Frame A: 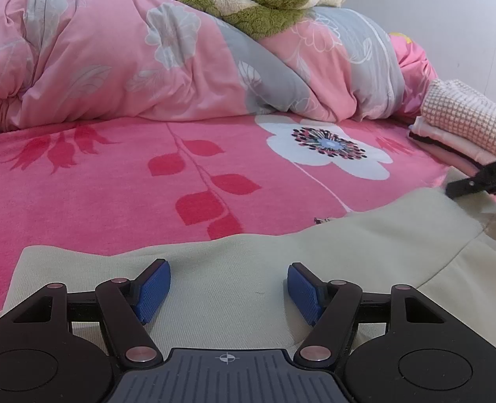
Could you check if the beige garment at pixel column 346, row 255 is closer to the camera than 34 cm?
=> Yes
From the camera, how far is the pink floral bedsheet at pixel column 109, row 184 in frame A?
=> 25.6 cm
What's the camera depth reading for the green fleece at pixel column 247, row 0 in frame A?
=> 38.4 cm
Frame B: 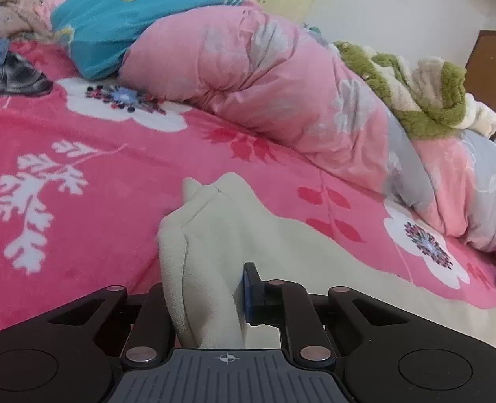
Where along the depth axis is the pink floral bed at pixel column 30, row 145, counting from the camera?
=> 22.2 cm
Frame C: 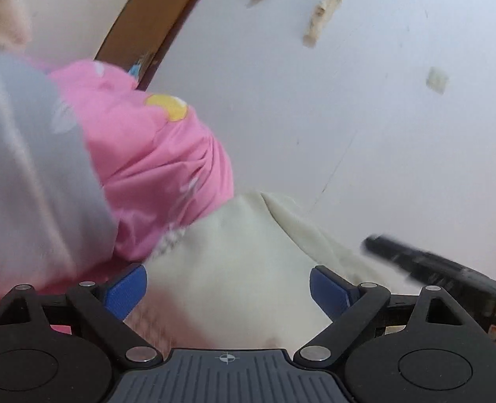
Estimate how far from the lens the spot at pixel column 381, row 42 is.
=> 105.6 cm
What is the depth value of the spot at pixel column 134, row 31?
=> 173.5 cm
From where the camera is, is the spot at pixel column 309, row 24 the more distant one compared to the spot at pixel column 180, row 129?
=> Yes
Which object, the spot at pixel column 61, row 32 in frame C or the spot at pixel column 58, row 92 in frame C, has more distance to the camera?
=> The spot at pixel column 61, row 32 in frame C
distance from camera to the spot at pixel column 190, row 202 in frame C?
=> 43.7 cm
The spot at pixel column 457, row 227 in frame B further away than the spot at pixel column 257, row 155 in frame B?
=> Yes
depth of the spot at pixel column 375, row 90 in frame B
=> 50.8 cm
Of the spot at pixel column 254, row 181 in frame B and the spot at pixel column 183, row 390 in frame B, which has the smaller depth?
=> The spot at pixel column 183, row 390 in frame B
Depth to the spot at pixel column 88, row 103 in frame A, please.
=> 32.7 cm
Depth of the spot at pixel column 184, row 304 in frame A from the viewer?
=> 13.2 cm
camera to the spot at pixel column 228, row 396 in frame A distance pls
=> 4.9 cm
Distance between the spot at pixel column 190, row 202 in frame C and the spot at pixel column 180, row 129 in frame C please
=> 11.2 cm
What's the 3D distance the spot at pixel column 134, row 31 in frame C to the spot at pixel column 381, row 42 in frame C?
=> 162.2 cm
